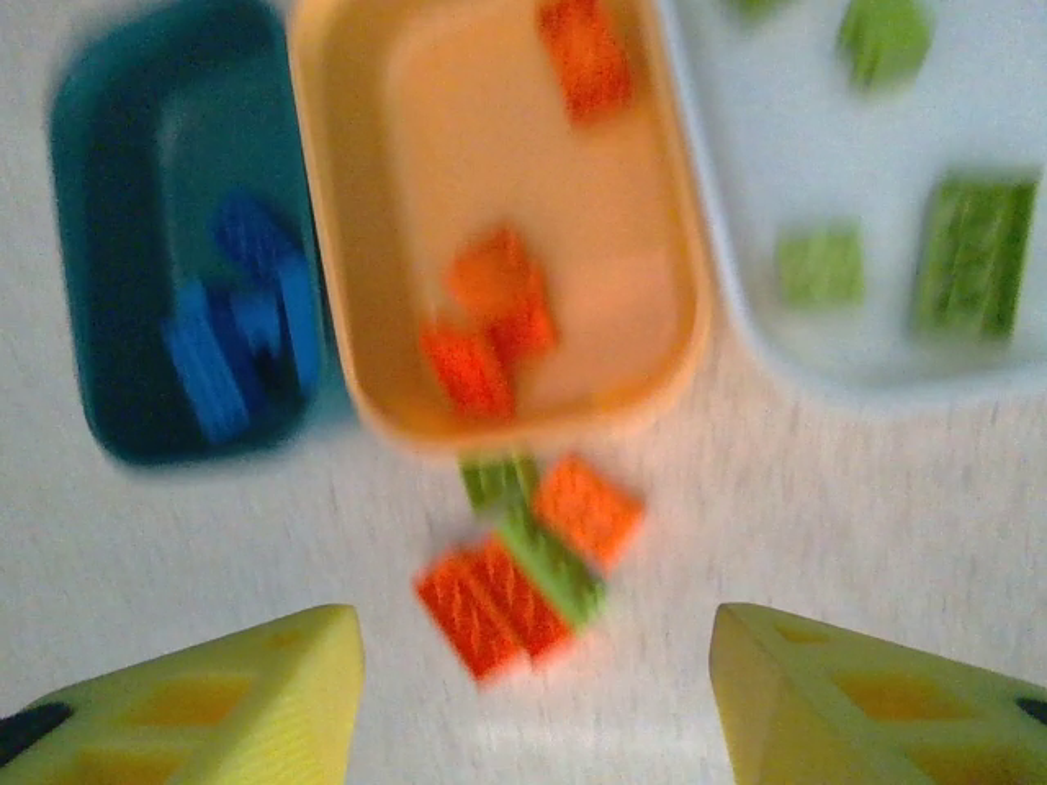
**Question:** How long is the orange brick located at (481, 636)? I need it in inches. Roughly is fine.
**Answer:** 2 inches

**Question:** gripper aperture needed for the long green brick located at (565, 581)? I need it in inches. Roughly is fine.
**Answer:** 1 inch

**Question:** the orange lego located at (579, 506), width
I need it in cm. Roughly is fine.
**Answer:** 3 centimetres

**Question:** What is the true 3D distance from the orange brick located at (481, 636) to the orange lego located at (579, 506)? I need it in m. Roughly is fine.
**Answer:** 0.09 metres

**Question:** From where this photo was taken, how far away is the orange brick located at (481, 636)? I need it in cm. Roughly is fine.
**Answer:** 32 centimetres

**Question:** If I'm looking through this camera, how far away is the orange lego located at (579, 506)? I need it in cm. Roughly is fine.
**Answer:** 30 centimetres

